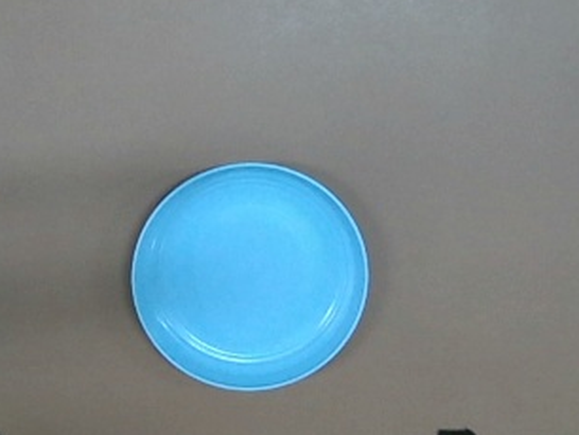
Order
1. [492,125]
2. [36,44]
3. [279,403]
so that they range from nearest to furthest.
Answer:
[36,44], [492,125], [279,403]

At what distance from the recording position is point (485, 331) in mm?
659

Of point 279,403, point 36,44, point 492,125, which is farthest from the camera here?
point 279,403

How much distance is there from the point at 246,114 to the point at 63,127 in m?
0.152

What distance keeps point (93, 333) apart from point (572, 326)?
42.3cm

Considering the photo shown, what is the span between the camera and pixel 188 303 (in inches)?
24.91

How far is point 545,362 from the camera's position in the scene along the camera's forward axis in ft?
2.196

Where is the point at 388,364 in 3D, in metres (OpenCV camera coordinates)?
(0.088, 0.129, 0.661)

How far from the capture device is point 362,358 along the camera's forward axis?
25.90 inches

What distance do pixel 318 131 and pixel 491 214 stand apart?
6.54 inches

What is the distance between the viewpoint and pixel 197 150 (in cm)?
61.0

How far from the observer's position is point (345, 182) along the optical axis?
2.045ft

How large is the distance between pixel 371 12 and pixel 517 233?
0.751 ft

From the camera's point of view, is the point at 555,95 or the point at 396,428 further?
the point at 396,428

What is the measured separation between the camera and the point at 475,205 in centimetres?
63.4

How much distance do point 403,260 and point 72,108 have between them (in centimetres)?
30.8

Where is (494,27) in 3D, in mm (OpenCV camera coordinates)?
(170, -158, 602)

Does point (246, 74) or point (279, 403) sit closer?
point (246, 74)

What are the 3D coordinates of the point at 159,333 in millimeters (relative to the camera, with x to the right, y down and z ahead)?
(-110, 98, 622)

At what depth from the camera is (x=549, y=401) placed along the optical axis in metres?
0.678

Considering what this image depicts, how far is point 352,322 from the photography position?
628mm

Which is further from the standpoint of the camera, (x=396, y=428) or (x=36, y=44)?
(x=396, y=428)
